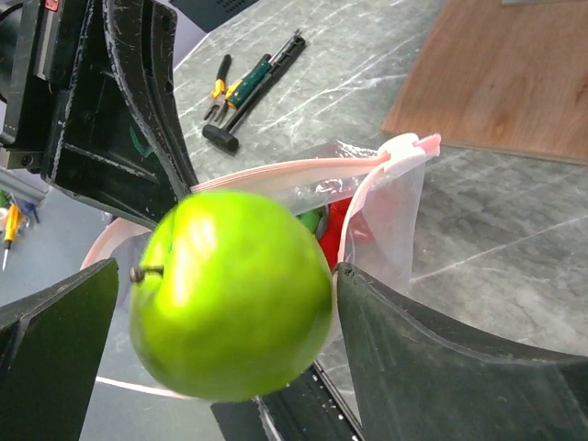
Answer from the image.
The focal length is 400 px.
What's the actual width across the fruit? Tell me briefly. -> I'd estimate 0.068m.
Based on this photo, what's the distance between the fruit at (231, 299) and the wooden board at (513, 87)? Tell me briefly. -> They're about 0.404m apart.
